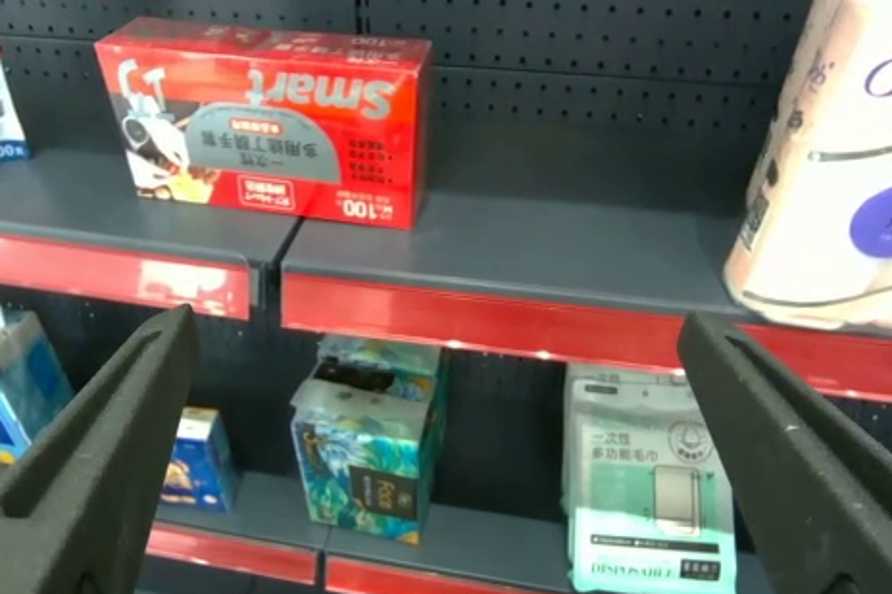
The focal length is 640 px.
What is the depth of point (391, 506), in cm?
67.5
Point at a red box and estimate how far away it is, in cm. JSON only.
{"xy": [273, 116], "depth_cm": 44.9}
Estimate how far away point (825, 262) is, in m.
0.379
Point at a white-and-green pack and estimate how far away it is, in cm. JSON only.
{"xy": [646, 483], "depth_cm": 69.0}
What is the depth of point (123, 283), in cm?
46.8
